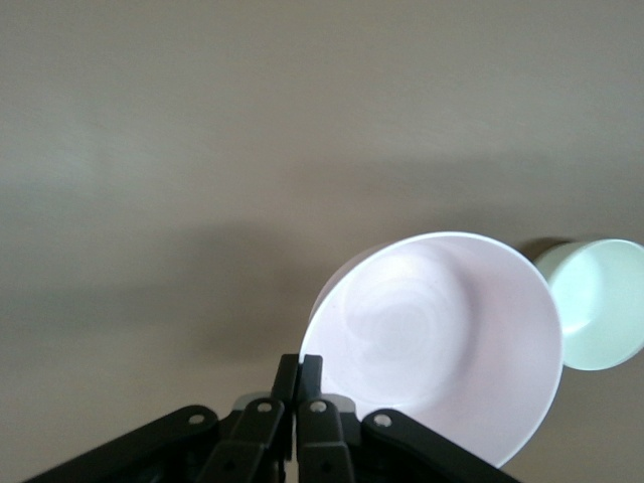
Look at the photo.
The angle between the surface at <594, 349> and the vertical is 56 deg.
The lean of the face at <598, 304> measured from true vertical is 75 deg.
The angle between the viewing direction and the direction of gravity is 12 deg.
